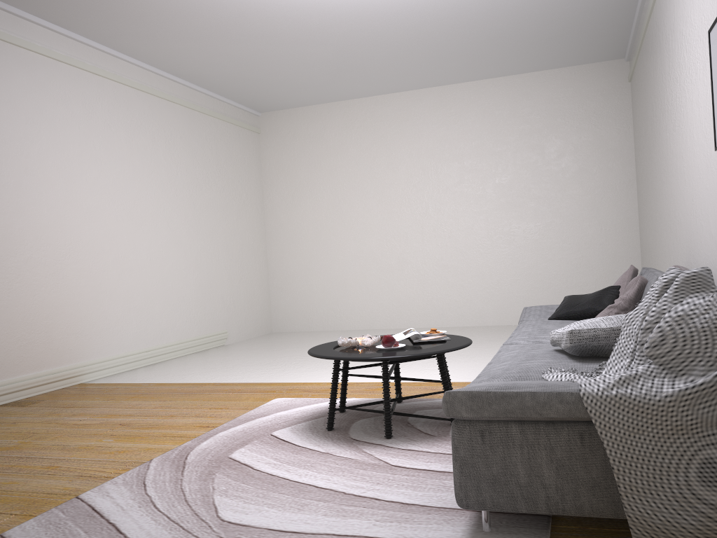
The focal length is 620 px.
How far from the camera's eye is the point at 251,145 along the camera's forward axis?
8842 millimetres

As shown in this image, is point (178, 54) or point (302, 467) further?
point (178, 54)

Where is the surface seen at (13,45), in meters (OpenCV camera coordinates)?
(-3.06, -1.86, 5.13)

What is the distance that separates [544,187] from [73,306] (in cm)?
554

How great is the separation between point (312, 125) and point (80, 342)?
4.54 meters

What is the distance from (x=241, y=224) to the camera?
846 cm

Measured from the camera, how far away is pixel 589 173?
773cm

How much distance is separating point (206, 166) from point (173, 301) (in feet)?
5.99

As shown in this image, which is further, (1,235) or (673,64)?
(1,235)

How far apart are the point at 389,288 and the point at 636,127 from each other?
369 cm

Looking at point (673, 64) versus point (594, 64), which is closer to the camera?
point (673, 64)

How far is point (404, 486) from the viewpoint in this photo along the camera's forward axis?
2492 mm

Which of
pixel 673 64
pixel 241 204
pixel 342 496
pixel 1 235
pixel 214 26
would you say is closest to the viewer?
pixel 342 496

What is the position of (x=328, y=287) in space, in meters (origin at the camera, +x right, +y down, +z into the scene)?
(-0.79, 0.25, 8.83)

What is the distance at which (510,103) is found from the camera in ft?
26.2

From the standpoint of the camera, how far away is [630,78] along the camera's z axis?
7.40 metres

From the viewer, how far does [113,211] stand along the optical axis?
241 inches

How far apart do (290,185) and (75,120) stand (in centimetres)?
356

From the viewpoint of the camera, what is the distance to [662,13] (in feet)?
15.6

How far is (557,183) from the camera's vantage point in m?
7.85

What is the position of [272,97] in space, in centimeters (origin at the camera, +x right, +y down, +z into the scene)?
(-147, -230, 826)

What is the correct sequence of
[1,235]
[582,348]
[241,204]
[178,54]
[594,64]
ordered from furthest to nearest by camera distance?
[241,204], [594,64], [178,54], [1,235], [582,348]

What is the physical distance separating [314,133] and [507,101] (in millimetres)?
2710
